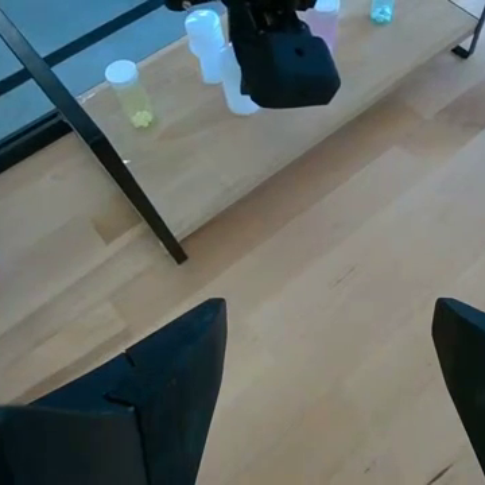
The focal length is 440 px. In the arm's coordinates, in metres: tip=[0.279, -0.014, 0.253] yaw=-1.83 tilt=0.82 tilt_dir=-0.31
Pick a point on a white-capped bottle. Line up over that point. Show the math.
White-capped bottle: at (240, 105)
Where the gripper would land: (287, 422)
Offset right in the image ≈ -0.046 m
Offset up in the image ≈ 0.270 m
Image right, in the arm's axes = (cos(yaw), sin(yaw)) = (cos(-1.83), sin(-1.83)) = (-0.256, -0.967)
Image up, in the arm's axes = (-sin(yaw), cos(yaw)) = (0.967, -0.256)
Move = offset right × image right + offset up × image up = -0.046 × (-0.256, -0.967) + 0.270 × (0.967, -0.256) = (0.273, -0.025) m
New position = tip + move = (0.279, -0.014) + (0.273, -0.025) = (0.552, -0.039) m
Distance to move = √(0.273² + (-0.025)²) = 0.274 m
Lined up already (within 0.02 m)? 0.274 ≥ 0.02, so no
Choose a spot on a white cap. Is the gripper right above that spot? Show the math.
White cap: at (120, 72)
Where the gripper would land: (287, 422)
Offset right in the image ≈ -0.145 m
Offset up in the image ≈ 0.267 m
Image right, in the arm's axes = (cos(yaw), sin(yaw)) = (cos(-1.83), sin(-1.83)) = (-0.256, -0.967)
Image up, in the arm's axes = (-sin(yaw), cos(yaw)) = (0.967, -0.256)
Move = offset right × image right + offset up × image up = -0.145 × (-0.256, -0.967) + 0.267 × (0.967, -0.256) = (0.295, 0.072) m
New position = tip + move = (0.279, -0.014) + (0.295, 0.072) = (0.574, 0.058) m
Distance to move = √(0.295² + 0.072²) = 0.304 m
Lined up (within 0.02 m)? 0.304 ≥ 0.02, so no
